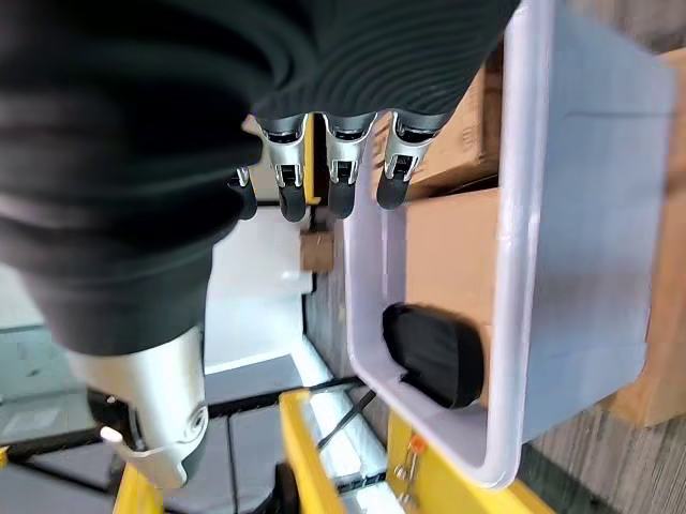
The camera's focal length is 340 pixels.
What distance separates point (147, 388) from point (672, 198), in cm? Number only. 57.5
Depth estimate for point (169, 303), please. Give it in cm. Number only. 6.5
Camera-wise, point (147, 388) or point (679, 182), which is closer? point (147, 388)
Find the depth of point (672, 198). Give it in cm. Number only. 40.2
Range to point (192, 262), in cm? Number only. 6.4
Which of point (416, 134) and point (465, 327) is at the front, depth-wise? point (416, 134)
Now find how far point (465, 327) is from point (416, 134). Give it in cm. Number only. 38.6
